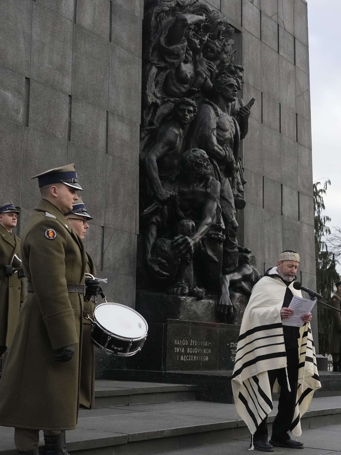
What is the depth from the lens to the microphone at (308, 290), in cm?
620.3
